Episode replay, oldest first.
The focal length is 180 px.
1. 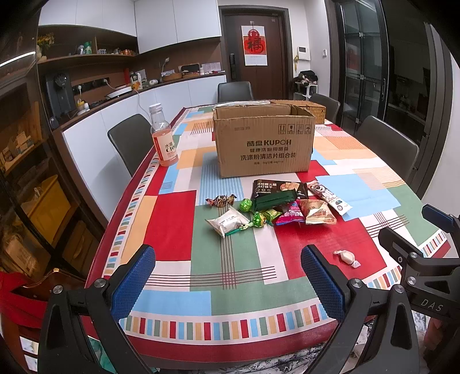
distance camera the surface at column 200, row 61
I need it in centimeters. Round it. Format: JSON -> {"result_cm": 182}
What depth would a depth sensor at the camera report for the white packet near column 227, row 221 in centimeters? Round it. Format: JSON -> {"result_cm": 30}
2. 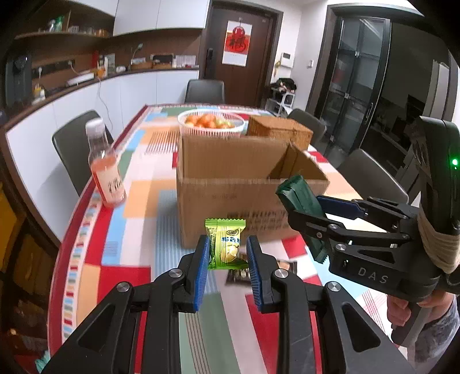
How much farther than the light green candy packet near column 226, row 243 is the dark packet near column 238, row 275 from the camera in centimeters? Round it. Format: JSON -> {"result_cm": 15}
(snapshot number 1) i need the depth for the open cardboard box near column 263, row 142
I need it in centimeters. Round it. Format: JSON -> {"result_cm": 38}
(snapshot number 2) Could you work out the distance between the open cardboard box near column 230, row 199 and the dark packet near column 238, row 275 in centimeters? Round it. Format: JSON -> {"result_cm": 13}
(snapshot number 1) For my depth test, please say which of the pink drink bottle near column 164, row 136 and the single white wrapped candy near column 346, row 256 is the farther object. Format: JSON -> {"result": "pink drink bottle"}
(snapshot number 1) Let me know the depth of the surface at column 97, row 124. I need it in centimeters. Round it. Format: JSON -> {"result_cm": 85}
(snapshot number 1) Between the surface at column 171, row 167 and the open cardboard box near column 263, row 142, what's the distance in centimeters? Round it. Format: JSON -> {"result_cm": 29}
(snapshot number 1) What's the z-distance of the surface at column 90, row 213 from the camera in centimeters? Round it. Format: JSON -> {"result_cm": 91}
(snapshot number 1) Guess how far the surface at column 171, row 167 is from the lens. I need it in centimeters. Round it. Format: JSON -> {"result_cm": 52}
